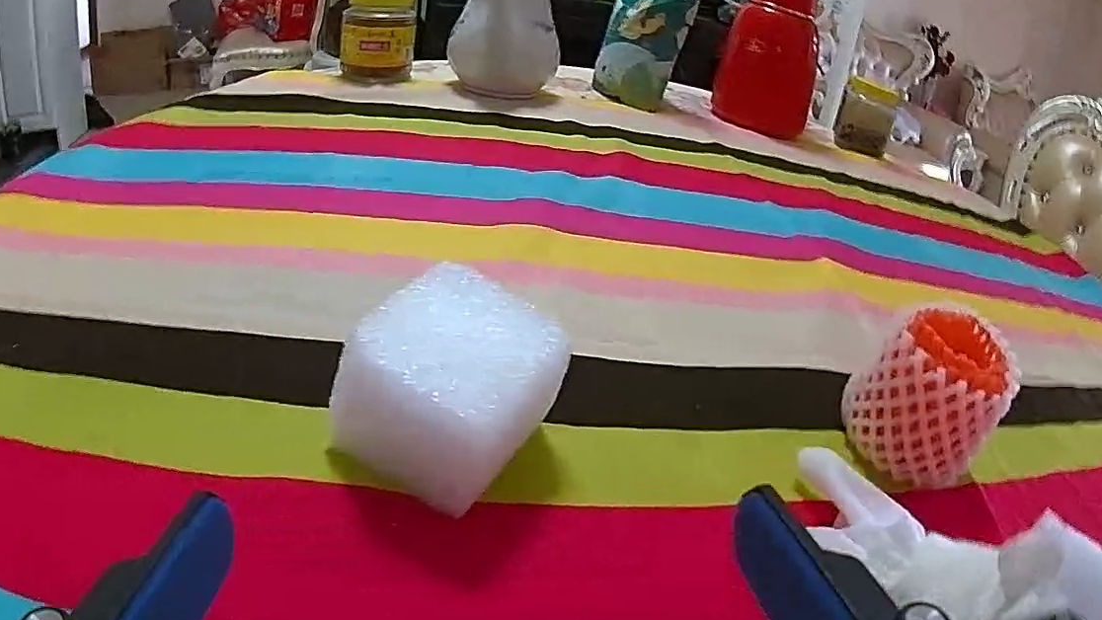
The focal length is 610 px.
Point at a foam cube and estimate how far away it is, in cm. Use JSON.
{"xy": [448, 383], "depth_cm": 18.6}
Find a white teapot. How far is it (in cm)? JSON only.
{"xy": [503, 28], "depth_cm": 59.4}
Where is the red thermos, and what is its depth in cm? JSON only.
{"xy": [769, 52], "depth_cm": 66.7}
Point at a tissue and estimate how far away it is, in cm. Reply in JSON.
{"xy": [922, 556], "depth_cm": 17.0}
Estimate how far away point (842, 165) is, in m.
0.671
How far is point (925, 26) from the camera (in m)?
2.638
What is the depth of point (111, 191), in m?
0.380
